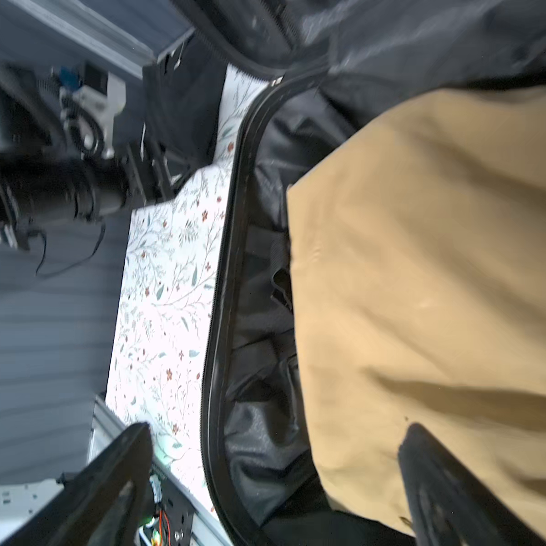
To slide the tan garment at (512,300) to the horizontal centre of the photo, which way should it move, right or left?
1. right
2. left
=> 2. left
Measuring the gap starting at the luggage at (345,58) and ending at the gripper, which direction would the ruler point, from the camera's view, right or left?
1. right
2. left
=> 2. left
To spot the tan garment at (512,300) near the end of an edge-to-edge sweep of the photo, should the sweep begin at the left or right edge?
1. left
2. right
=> 1. left
